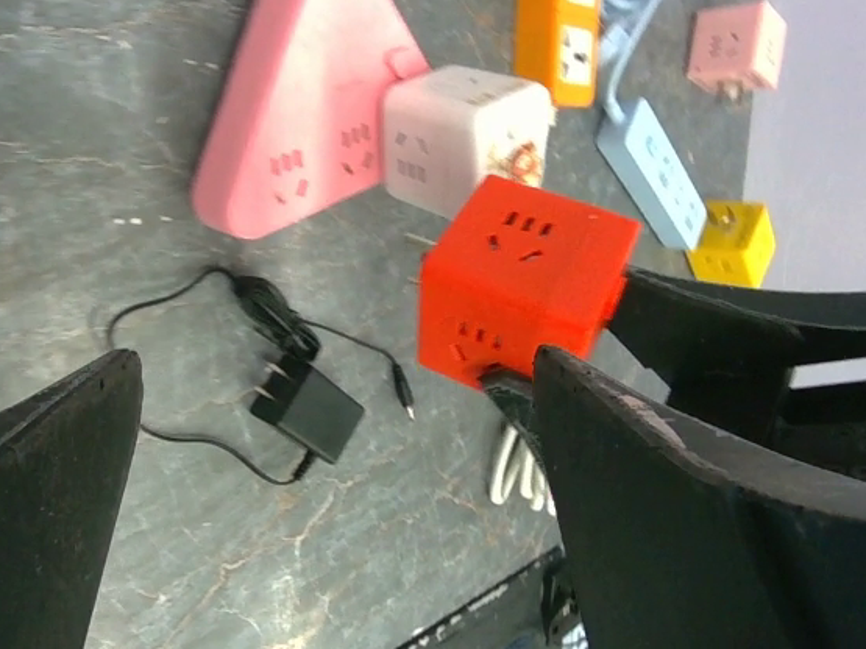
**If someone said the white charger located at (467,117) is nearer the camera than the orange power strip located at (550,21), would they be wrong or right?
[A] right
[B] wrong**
[A] right

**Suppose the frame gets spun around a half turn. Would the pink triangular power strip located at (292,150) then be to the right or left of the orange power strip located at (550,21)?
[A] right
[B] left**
[A] right

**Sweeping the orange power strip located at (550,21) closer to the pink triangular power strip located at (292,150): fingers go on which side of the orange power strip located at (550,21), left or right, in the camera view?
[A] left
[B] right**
[B] right

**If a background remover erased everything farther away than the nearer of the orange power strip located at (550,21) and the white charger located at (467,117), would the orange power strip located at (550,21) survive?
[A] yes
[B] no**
[B] no

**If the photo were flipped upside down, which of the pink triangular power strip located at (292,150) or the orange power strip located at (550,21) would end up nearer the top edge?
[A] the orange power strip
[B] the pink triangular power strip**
[B] the pink triangular power strip

